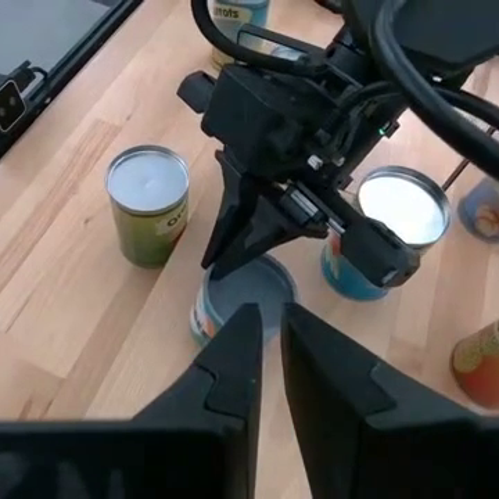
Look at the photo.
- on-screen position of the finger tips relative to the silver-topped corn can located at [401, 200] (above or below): Below
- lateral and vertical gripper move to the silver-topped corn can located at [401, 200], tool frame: Right 11.2 centimeters; down 2.5 centimeters
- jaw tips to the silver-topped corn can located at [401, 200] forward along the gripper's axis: 21.9 centimeters
